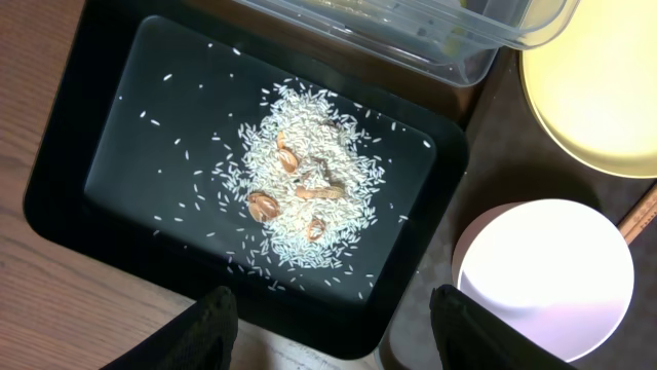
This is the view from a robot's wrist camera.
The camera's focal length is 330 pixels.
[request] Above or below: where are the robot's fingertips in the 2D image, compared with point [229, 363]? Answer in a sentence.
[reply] The robot's fingertips appear above point [229, 363] in the 2D image.
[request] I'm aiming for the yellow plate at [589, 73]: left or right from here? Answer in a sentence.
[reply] Relative to the gripper, the yellow plate at [589, 73] is on the right.
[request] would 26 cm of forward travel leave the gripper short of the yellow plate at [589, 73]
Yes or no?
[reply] No
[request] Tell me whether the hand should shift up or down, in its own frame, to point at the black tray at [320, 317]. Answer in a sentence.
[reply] In the gripper's frame, the vertical direction toward the black tray at [320, 317] is down.
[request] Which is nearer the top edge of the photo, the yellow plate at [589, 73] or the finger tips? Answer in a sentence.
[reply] The yellow plate at [589, 73] is closer to the top edge than the finger tips.
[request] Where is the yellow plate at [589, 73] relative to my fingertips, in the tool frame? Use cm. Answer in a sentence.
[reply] Measured from the fingertips in the gripper frame, the yellow plate at [589, 73] lies 19.8 cm to the right, 3.8 cm up and 19.4 cm forward.
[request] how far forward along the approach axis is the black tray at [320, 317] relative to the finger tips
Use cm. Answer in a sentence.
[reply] The axial distance from the jaws to the black tray at [320, 317] is 13.0 cm.
